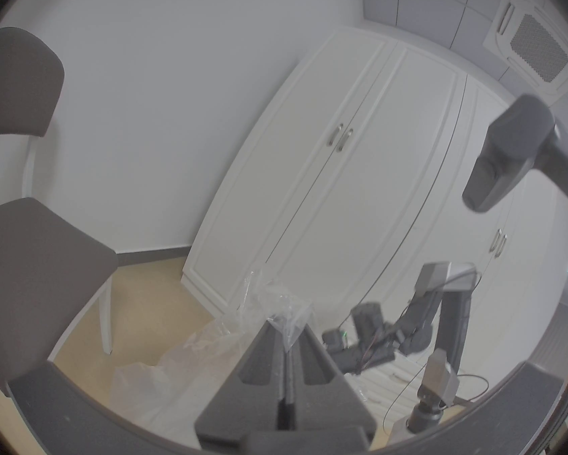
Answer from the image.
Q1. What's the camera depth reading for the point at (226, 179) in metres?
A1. 0.782

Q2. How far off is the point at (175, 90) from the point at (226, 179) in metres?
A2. 0.449

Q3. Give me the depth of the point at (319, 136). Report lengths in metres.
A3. 0.654

